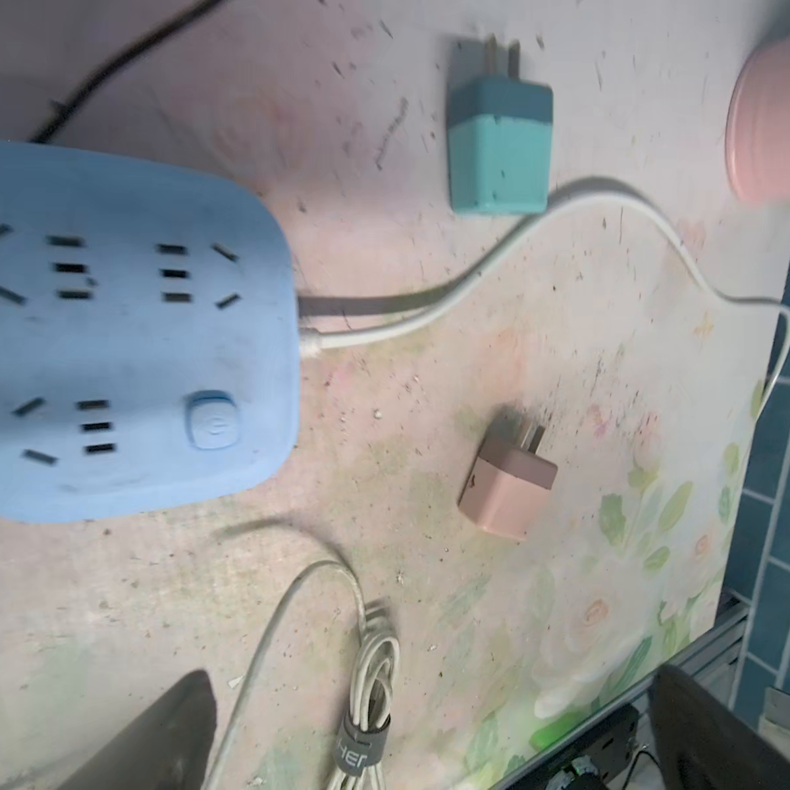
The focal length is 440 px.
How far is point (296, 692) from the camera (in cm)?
22.5
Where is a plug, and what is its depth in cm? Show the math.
Pixel: (500, 108)
Edges: (447, 123), (551, 127)
Size in the image = √((551 − 447)² + (127 − 123)²) = 104 px
Actual size ≈ 4.3 cm
Distance = focal length × actual size / size in the image = 440 × 4.3 / 104 = 18.2 cm
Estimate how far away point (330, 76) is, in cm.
16.3
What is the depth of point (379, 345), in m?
0.200
